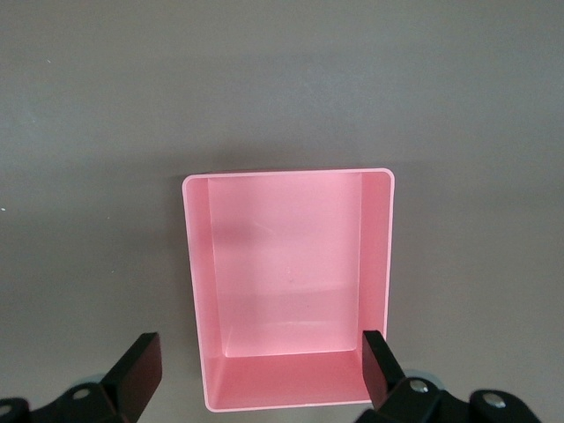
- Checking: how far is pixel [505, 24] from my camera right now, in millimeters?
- 445 mm.
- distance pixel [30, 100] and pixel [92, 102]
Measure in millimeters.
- 79 mm.
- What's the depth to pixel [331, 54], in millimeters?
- 445 mm.
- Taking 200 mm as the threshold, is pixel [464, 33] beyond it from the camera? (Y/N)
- Y.
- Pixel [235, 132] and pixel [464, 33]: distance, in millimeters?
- 330 mm.
